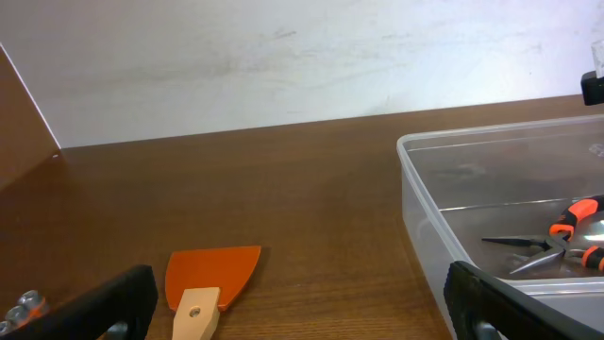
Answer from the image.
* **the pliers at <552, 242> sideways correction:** 233 mm to the right.
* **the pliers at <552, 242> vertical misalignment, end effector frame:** 111 mm down.
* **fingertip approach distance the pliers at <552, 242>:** 154 mm.
